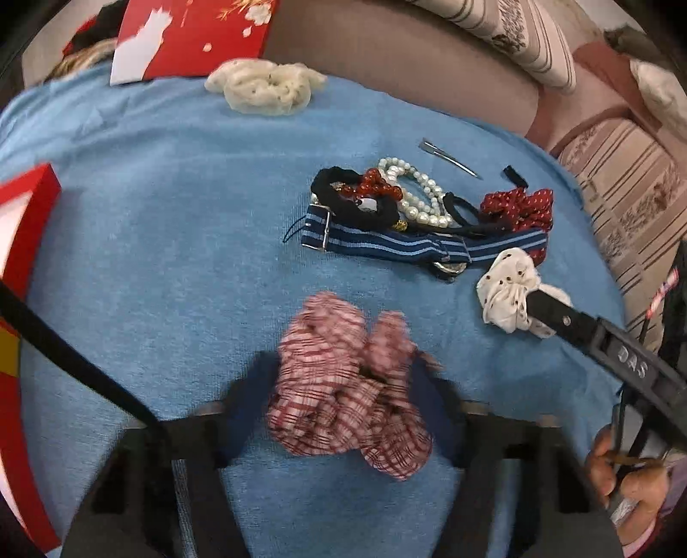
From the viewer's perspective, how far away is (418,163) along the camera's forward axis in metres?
0.229

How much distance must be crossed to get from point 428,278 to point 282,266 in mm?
95

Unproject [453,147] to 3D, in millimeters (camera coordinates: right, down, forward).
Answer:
(142, -179, 280)

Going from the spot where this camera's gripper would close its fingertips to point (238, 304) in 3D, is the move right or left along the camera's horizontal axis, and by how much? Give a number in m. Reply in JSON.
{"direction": "left", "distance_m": 0.051}

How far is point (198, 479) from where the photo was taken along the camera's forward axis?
1.89 inches

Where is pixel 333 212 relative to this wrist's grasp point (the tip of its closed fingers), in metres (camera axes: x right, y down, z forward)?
(-0.004, -0.074, 0.005)

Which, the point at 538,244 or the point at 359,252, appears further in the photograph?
the point at 538,244

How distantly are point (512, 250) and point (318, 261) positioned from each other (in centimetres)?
14.8

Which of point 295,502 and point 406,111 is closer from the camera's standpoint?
point 295,502

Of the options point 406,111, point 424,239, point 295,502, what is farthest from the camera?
point 406,111

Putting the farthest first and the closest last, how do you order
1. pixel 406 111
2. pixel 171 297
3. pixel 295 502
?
1. pixel 406 111
2. pixel 171 297
3. pixel 295 502

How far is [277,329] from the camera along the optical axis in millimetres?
125

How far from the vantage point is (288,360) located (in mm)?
99

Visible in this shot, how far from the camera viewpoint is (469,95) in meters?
0.349

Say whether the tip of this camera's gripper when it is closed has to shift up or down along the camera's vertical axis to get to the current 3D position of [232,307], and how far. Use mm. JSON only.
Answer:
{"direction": "up", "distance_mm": 25}

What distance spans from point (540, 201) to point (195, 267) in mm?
282

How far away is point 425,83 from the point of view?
33.9 centimetres

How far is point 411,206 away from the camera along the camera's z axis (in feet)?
0.597

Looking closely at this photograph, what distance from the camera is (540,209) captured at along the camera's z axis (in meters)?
0.190

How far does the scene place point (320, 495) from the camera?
94mm

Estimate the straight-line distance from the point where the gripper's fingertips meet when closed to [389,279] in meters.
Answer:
0.057

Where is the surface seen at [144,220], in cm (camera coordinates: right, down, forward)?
(-11.9, -4.0, 12.3)

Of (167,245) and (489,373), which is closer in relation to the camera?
(167,245)

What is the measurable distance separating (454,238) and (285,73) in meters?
0.232

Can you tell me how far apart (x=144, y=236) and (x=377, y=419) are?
15.5 cm

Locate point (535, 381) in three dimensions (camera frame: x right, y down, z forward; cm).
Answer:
(15.4, 7.4, 15.7)

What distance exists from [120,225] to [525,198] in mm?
324
